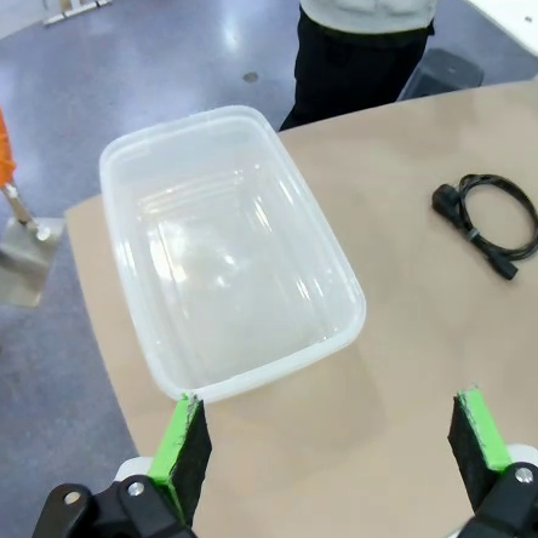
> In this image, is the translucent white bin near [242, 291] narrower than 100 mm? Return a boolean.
False
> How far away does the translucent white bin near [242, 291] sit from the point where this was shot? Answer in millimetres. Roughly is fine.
517
